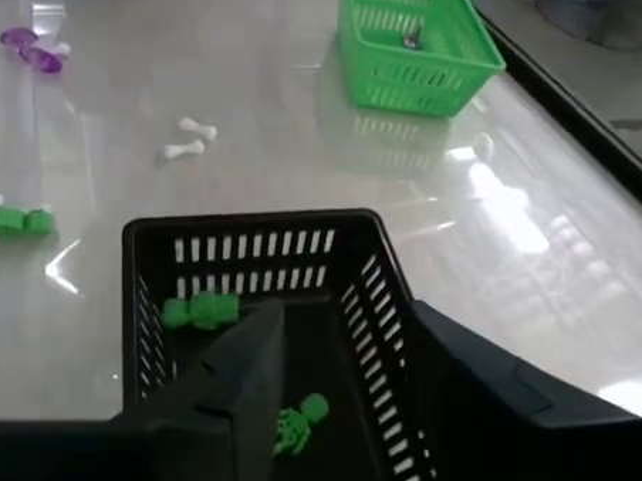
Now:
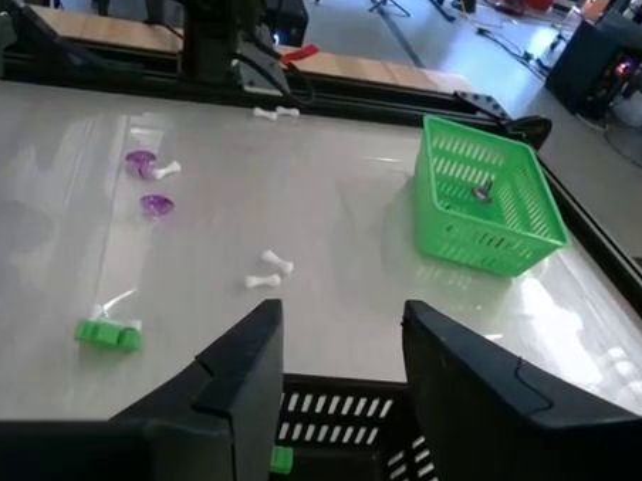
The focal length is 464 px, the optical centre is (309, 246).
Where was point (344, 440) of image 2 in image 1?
[292, 286]
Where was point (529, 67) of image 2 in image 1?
out of view
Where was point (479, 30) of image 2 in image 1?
out of view
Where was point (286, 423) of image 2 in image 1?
[225, 275]
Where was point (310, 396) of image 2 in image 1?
[244, 238]
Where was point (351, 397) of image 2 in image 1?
[289, 233]
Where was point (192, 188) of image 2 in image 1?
[88, 65]
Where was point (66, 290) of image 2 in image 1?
out of view
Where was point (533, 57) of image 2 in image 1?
out of view
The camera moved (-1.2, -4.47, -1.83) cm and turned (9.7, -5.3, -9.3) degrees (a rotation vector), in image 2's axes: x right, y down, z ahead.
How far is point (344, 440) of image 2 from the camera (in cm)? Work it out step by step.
In image 1: (292, 286)
Lens distortion: small
Corrected for the turn = (292, 286) rotated by (-9.7, 5.3, 9.3) degrees = (322, 367)
Parallax in y = 367 - 440 = -73 px
Pixels from centre = 367 - 246 = 121 px
Depth = (focal length × move down - pixels from centre × move ahead) / parallax = (464 × (-4.47) - 121 × (-1.83)) / (-73) = (-2074.08 - (-221.43)) / (-73) = -1852.65 / (-73) = 25.4 cm
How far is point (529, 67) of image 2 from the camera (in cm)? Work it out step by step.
In image 1: out of view, so can't triangulate
Depth by eye ≈ 350.8 cm
